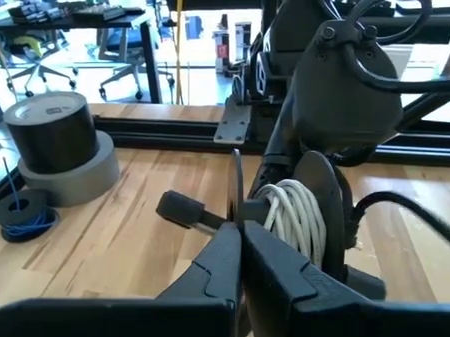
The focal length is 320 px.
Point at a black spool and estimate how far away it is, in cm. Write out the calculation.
Pixel: (49, 120)
Edges: (16, 145), (91, 120)
Apparent span = sqrt((91 - 16)^2 + (145 - 120)^2) = 79 px
Actual span ≈ 9.9 cm
Distance = focal length * actual span / apparent span = 320 * 9.9 / 79 = 40.1 cm
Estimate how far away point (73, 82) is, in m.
3.157
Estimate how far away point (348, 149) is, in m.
0.211
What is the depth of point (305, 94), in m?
0.211
